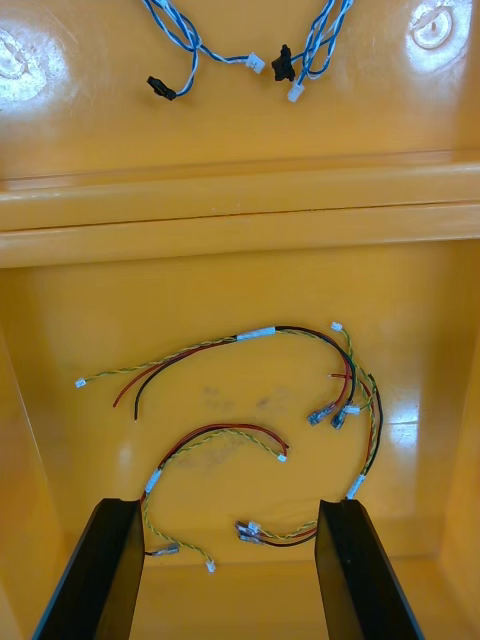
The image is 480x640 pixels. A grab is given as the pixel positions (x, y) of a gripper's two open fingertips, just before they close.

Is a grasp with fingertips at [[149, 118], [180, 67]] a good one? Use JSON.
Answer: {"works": true}

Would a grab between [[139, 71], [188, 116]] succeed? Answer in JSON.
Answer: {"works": true}

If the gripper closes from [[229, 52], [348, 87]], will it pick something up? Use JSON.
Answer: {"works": true}

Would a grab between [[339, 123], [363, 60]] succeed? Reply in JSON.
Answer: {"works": false, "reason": "misses"}

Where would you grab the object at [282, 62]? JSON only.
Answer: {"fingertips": [[257, 39], [326, 92]]}

